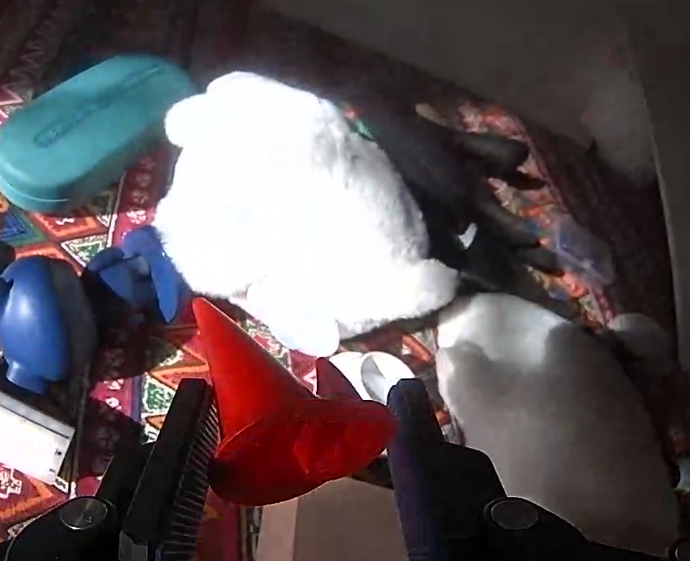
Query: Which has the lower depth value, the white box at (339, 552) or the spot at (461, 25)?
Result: white box at (339, 552)
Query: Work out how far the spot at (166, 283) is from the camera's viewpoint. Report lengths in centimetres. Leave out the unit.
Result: 23.9
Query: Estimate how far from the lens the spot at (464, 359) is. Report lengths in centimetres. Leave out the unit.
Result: 27.0
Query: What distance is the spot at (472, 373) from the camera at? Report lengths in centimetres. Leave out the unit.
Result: 26.4
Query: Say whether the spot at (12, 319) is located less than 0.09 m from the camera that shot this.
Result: No
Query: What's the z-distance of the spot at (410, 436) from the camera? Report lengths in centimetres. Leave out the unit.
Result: 10.1
